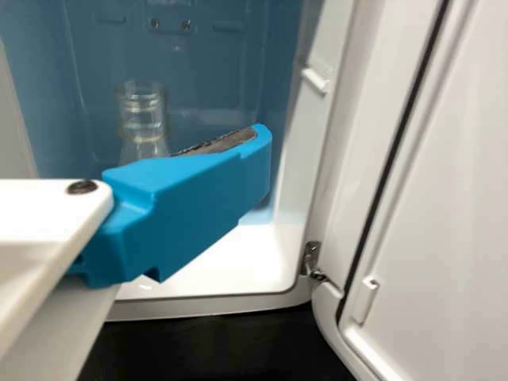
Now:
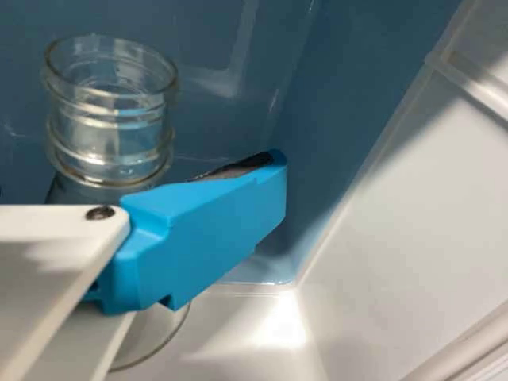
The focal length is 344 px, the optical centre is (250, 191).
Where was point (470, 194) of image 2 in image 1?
[315, 128]
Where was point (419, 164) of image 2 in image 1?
[304, 125]
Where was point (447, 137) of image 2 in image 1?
[308, 106]
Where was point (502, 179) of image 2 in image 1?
[319, 114]
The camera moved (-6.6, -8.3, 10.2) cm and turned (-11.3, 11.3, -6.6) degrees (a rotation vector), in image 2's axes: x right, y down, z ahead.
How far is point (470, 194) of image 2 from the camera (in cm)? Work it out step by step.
Match in image 1: (315, 128)
Lens distortion: small
Corrected for the turn = (315, 128) rotated by (11.3, -11.3, 6.6) degrees = (259, 61)
Disparity in x = 259 - 470 = -211 px
Pixels from centre = 259 - 250 = 9 px
Depth = (focal length × move right - pixels from centre × move ahead) / disparity = (344 × (-6.6) - 9 × 10.2) / (-211) = (-2270.4 - 91.8) / (-211) = -2362.2 / (-211) = 11.2 cm
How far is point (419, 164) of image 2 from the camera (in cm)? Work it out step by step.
Match in image 1: (304, 125)
Lens distortion: small
Corrected for the turn = (304, 125) rotated by (11.3, -11.3, 6.6) degrees = (248, 55)
Disparity in x = 248 - 419 = -171 px
Pixels from centre = 248 - 250 = -2 px
Depth = (focal length × move right - pixels from centre × move ahead) / disparity = (344 × (-6.6) - (-2) × 10.2) / (-171) = (-2270.4 - (-20.4)) / (-171) = -2250 / (-171) = 13.2 cm
